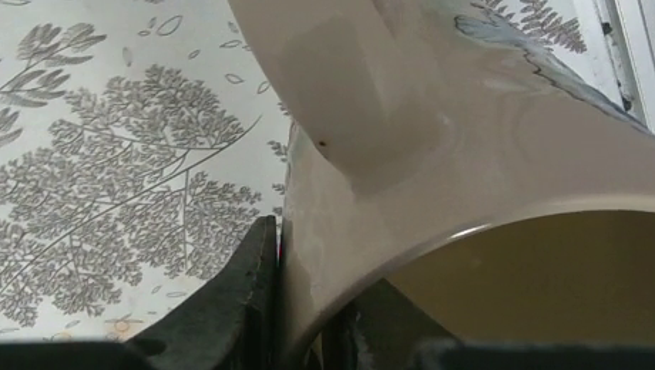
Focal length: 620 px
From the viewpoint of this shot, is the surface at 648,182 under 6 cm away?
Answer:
Nope
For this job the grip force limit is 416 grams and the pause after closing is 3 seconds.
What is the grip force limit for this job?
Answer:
416 grams
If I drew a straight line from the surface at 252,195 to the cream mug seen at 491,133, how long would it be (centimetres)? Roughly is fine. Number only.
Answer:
18
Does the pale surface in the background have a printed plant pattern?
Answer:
Yes, it does
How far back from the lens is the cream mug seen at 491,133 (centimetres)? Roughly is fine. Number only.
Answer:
10
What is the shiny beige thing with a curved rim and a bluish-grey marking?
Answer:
A mug
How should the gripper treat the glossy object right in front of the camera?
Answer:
Grip gently and keep it upright
